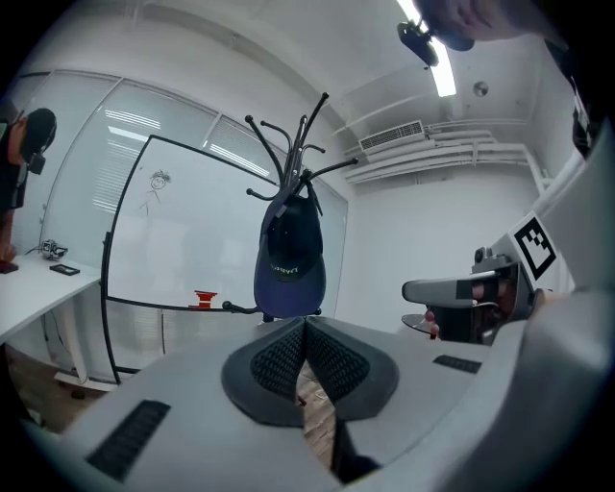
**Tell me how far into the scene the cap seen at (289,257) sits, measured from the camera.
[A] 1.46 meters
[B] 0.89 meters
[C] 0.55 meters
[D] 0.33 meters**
[D]

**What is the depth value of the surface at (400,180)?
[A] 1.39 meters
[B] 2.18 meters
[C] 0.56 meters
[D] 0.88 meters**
[B]

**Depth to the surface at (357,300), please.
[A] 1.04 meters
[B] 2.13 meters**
[B]

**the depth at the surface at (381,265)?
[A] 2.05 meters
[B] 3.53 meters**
[A]

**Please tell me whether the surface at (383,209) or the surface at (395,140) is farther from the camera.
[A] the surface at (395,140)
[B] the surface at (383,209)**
[B]

